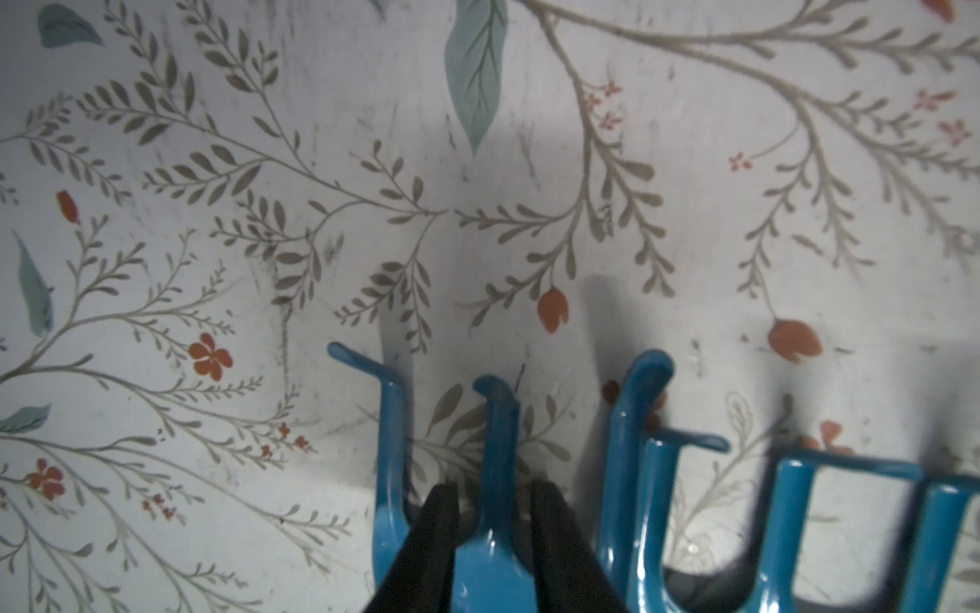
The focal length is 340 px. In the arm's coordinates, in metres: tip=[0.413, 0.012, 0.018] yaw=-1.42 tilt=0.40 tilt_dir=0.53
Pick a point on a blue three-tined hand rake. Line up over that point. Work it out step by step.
Blue three-tined hand rake: pixel (491, 582)
Where the gripper would land: (490, 495)
Gap right in the image ≈ 0.000 m
Gap up in the image ≈ -0.026 m
Image right, in the arm's axes = (cos(yaw), sin(yaw)) = (cos(-1.42), sin(-1.42)) = (0.150, -0.989)
Image up, in the arm's axes = (-sin(yaw), cos(yaw)) = (0.989, 0.150)
Move = gap right * image right + gap up * image up = 0.000 * (0.150, -0.989) + (-0.026) * (0.989, 0.150) = (-0.026, -0.004) m
New position = tip + move = (0.413, 0.012) + (-0.026, -0.004) = (0.387, 0.008) m
Distance to move = sqrt((-0.026)^2 + (-0.004)^2) = 0.026 m
Lined up before the move (within 0.02 m)? 0.026 >= 0.02, so no
